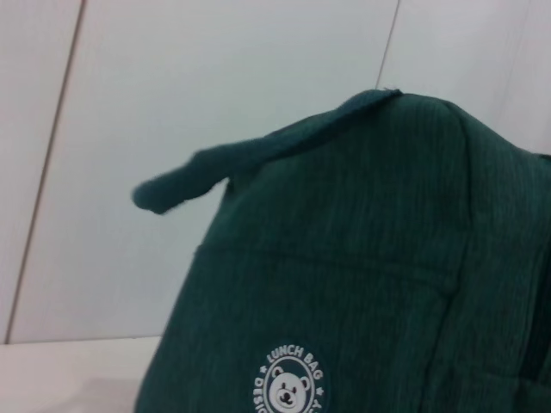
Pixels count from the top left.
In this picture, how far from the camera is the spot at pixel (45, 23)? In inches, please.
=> Around 14.8 in.
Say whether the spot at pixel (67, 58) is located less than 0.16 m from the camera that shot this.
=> No.
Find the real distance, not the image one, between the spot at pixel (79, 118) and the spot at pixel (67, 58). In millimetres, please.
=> Around 44 mm.
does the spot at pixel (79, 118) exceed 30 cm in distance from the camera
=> Yes.
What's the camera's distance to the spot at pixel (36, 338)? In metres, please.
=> Around 0.422 m.
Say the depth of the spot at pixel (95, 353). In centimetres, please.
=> Around 43.1 cm.
